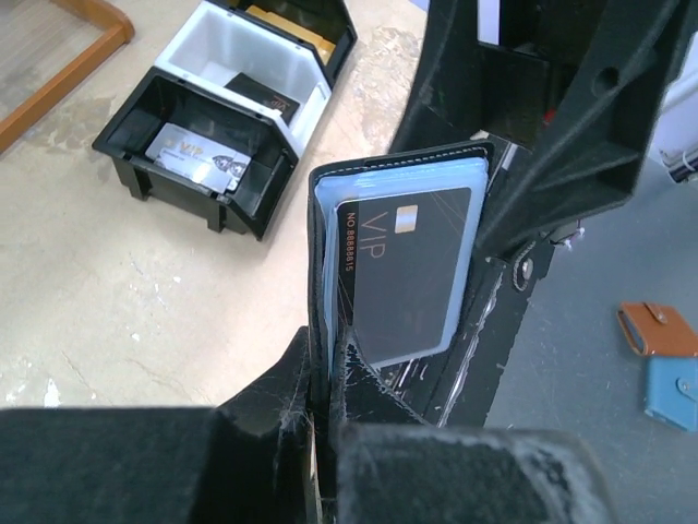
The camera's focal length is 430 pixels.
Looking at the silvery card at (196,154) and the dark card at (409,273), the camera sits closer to the dark card.
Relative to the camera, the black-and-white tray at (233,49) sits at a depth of 54.3 cm.
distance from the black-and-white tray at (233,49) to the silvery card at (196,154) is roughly 15.4 cm
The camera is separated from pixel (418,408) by 47.8 cm.
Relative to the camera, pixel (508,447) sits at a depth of 3.2 cm.
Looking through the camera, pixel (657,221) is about 70.4 cm away.
